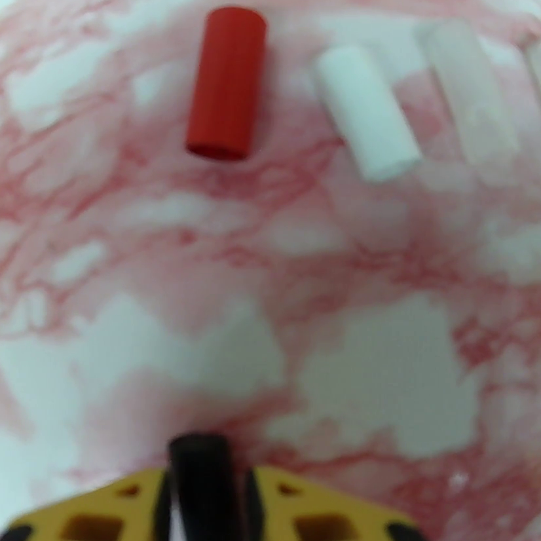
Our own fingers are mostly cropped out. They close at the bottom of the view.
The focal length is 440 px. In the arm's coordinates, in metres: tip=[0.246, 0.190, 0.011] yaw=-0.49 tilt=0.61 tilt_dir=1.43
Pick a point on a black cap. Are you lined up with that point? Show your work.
Black cap: pixel (208, 508)
Going straight down, the gripper lands at: (223, 486)
Error right in the picture: about -0.004 m
Error up in the picture: about -0.005 m
Picture right, in the arm's axes = (cos(yaw), sin(yaw)) = (cos(-0.49), sin(-0.49)) = (0.882, -0.471)
Picture up, in the arm's axes = (-sin(yaw), cos(yaw)) = (0.471, 0.882)
Move = error right * picture right + error up * picture up = -0.004 * (0.882, -0.471) + (-0.005) * (0.471, 0.882) = (-0.006, -0.003) m
New position = tip + move = (0.246, 0.190) + (-0.006, -0.003) = (0.240, 0.187) m
Distance to move = sqrt((-0.006)^2 + (-0.003)^2) = 0.007 m
Lined up (within 0.02 m)? 0.007 < 0.02, so yes
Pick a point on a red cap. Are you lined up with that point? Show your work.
Red cap: pixel (226, 86)
Going straight down, the gripper lands at: (223, 486)
Error right in the picture: about 0.003 m
Error up in the picture: about 0.092 m
Picture right, in the arm's axes = (cos(yaw), sin(yaw)) = (cos(-0.49), sin(-0.49)) = (0.882, -0.471)
Picture up, in the arm's axes = (-sin(yaw), cos(yaw)) = (0.471, 0.882)
Move = error right * picture right + error up * picture up = 0.003 * (0.882, -0.471) + 0.092 * (0.471, 0.882) = (0.046, 0.080) m
New position = tip + move = (0.246, 0.190) + (0.046, 0.080) = (0.292, 0.270) m
Distance to move = sqrt(0.046^2 + 0.080^2) = 0.092 m
Lined up (within 0.02 m)? 0.092 >= 0.02, so no
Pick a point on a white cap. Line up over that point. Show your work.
White cap: pixel (366, 112)
Going straight down, the gripper lands at: (223, 486)
Error right in the picture: about 0.034 m
Error up in the picture: about 0.084 m
Picture right, in the arm's axes = (cos(yaw), sin(yaw)) = (cos(-0.49), sin(-0.49)) = (0.882, -0.471)
Picture up, in the arm's axes = (-sin(yaw), cos(yaw)) = (0.471, 0.882)
Move = error right * picture right + error up * picture up = 0.034 * (0.882, -0.471) + 0.084 * (0.471, 0.882) = (0.070, 0.058) m
New position = tip + move = (0.246, 0.190) + (0.070, 0.058) = (0.316, 0.248) m
Distance to move = sqrt(0.070^2 + 0.058^2) = 0.091 m
Lined up to begin with (within 0.02 m)? 0.091 >= 0.02, so no
